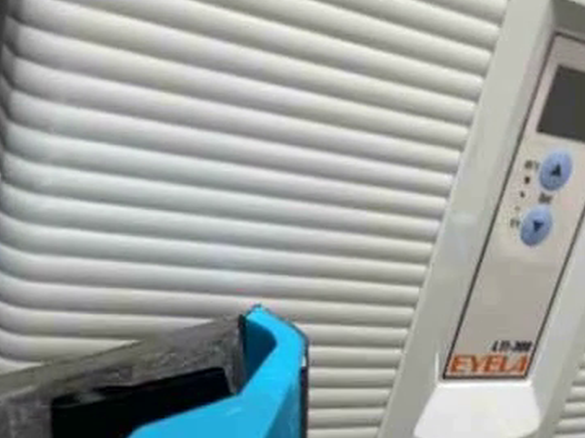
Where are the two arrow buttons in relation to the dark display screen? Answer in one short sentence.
The two arrow buttons are below the dark display screen.

Where along the depth axis is the surface at 294,124, counting from the camera?
7 inches.

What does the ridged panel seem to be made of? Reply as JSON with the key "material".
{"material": "plastic"}

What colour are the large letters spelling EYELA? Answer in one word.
Orange

Roughly how far is the surface at 178,116 from the surface at 502,57 in the actual scene?
Around 3 inches, point to point.

What is the depth value of the ridged door near 235,116?
Estimated at 7 inches.

How far away does the surface at 8,189 sit from the point where this was shot?
6 inches or so.

